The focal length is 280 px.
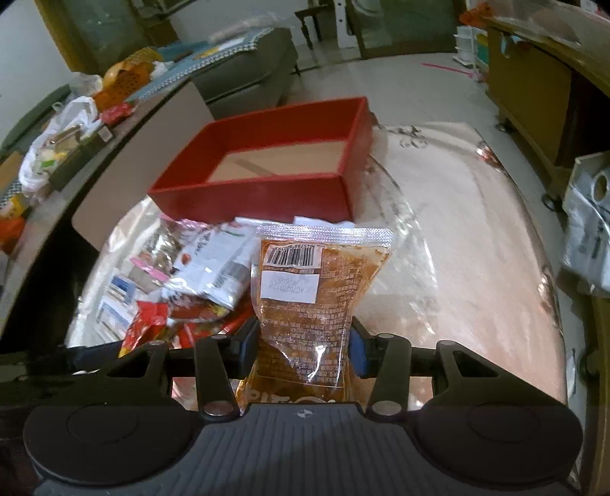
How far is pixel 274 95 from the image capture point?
0.951 metres

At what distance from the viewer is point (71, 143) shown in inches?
21.80

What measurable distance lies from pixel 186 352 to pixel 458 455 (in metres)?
0.088

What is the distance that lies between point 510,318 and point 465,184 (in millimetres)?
168

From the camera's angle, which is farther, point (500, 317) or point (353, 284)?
point (500, 317)

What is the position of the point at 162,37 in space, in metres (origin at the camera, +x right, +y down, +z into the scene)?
(-1.543, -2.408, 2.119)

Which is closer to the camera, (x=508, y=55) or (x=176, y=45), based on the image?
(x=508, y=55)

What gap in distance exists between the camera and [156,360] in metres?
0.074

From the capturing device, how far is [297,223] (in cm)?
31.3

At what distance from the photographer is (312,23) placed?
6.966 feet

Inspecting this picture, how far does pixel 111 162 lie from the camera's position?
44.9cm

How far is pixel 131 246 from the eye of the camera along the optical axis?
0.415 m

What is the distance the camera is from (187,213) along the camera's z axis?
0.371m

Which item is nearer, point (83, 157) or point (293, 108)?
point (293, 108)

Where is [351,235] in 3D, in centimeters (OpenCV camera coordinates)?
(2.6, -1.2, 15.5)

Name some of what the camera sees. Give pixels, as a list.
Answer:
- clear orange pouch [318,301]

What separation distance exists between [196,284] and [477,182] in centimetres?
32.4

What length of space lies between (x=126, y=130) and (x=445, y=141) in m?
0.624
